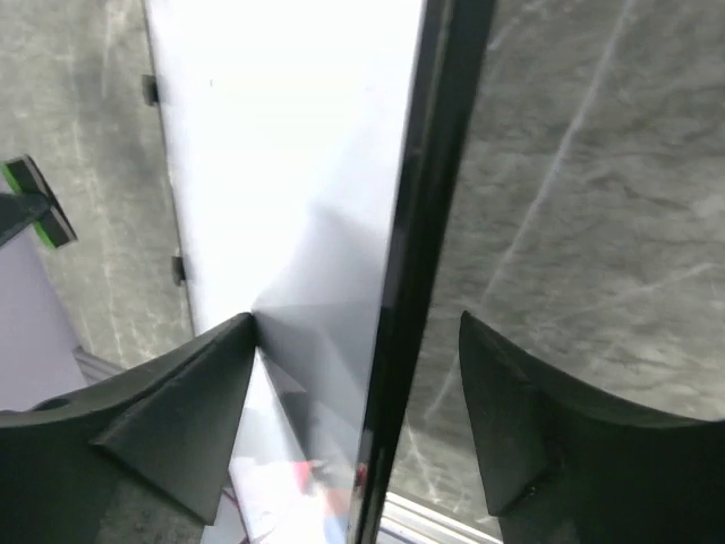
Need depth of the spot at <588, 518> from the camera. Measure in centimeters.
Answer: Roughly 6.5 cm from the viewpoint.
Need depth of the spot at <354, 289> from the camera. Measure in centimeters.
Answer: Roughly 9.9 cm from the viewpoint.
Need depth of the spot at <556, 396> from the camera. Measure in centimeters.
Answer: Roughly 8.0 cm from the viewpoint.
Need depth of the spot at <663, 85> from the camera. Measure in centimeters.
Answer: Roughly 18.7 cm from the viewpoint.
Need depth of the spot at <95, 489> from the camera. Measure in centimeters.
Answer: Roughly 6.6 cm from the viewpoint.
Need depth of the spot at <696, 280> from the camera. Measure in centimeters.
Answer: Roughly 21.3 cm from the viewpoint.
